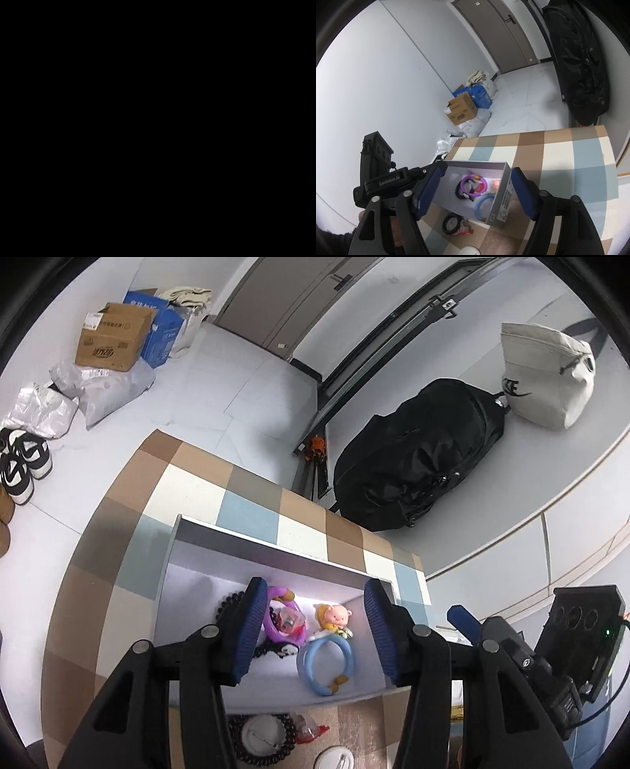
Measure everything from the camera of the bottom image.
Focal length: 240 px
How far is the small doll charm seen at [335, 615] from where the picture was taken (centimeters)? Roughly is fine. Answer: Approx. 20 cm.
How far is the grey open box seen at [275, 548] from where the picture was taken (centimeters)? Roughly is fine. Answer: Approx. 15 cm.
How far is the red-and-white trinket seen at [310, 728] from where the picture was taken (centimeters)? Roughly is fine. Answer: Approx. 13 cm.
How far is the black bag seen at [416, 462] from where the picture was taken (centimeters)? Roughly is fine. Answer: Approx. 44 cm.
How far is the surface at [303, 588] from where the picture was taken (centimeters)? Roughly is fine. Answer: Approx. 20 cm.
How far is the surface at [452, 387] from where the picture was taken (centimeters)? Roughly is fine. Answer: Approx. 41 cm.
